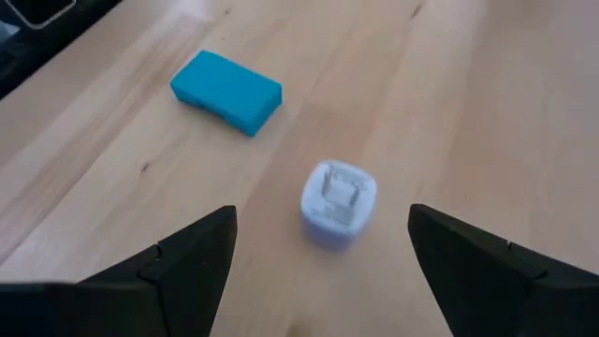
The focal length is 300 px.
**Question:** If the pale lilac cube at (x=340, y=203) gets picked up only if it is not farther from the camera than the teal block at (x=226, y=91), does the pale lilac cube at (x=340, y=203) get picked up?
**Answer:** yes

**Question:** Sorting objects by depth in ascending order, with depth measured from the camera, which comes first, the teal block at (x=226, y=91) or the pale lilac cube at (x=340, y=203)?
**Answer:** the pale lilac cube

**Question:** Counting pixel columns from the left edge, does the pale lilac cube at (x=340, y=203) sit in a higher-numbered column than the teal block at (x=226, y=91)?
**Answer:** yes

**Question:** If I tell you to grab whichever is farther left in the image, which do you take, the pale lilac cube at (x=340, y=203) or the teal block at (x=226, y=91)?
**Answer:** the teal block

